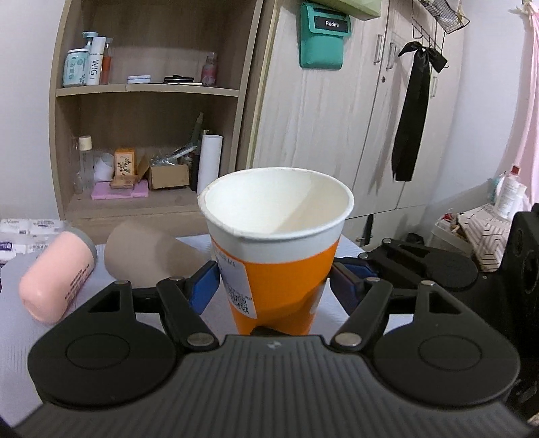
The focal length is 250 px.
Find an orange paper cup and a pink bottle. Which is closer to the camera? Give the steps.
Orange paper cup: at (276, 222), depth ≈ 15.6 cm
Pink bottle: at (62, 283), depth ≈ 18.0 cm
Depths: 15.6 < 18.0
Closer: orange paper cup
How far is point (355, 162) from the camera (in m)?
0.77
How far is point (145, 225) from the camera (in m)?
0.25
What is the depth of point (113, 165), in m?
0.66
